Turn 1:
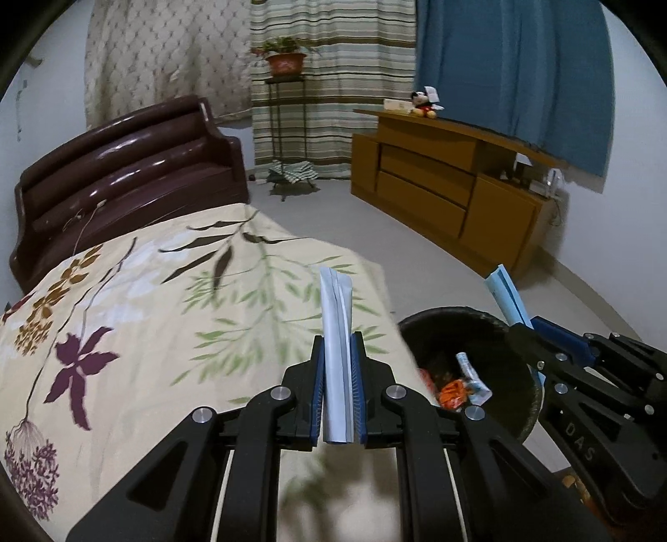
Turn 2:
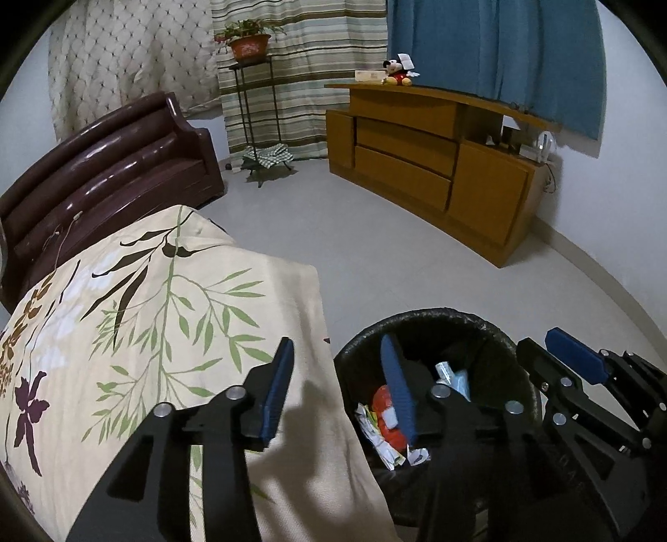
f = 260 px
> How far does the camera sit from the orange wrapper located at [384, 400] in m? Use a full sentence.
The estimated depth of the orange wrapper located at [384, 400] from the camera is 0.288m.
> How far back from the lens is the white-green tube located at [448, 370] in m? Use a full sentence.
Relative to the camera, the white-green tube located at [448, 370] sits at a depth of 0.303m.
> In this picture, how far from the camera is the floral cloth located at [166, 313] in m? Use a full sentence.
The camera sees the floral cloth located at [166, 313] at a depth of 0.171m.
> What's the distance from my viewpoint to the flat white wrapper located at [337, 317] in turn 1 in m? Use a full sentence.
The camera is separated from the flat white wrapper located at [337, 317] in turn 1 by 0.121m.
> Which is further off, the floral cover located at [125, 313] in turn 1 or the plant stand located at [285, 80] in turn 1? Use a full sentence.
Ranking the floral cover located at [125, 313] in turn 1 and the plant stand located at [285, 80] in turn 1 by depth, the farther comes out as the plant stand.
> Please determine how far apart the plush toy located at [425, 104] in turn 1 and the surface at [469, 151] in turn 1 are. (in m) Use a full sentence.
The 3D distance between the plush toy located at [425, 104] in turn 1 and the surface at [469, 151] in turn 1 comes to 0.532m.
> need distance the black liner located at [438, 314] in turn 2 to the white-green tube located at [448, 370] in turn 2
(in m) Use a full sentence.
In the real scene, the black liner located at [438, 314] in turn 2 and the white-green tube located at [448, 370] in turn 2 are separated by 0.085m, point to point.
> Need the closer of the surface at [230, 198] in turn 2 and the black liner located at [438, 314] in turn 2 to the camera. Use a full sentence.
Measured from the camera, the closer of the surface at [230, 198] in turn 2 and the black liner located at [438, 314] in turn 2 is the black liner located at [438, 314] in turn 2.
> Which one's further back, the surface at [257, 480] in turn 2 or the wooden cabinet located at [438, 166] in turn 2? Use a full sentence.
Checking the surface at [257, 480] in turn 2 against the wooden cabinet located at [438, 166] in turn 2, the farther from the camera turns out to be the wooden cabinet located at [438, 166] in turn 2.
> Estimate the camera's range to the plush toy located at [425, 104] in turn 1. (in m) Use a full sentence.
The plush toy located at [425, 104] in turn 1 is at a depth of 1.179m.
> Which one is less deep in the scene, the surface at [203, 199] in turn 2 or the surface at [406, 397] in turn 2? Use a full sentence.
Between the surface at [203, 199] in turn 2 and the surface at [406, 397] in turn 2, the one that comes first in depth is the surface at [406, 397] in turn 2.
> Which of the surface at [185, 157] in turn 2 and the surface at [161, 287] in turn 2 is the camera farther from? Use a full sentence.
Of the surface at [185, 157] in turn 2 and the surface at [161, 287] in turn 2, the more remote from the camera is the surface at [185, 157] in turn 2.
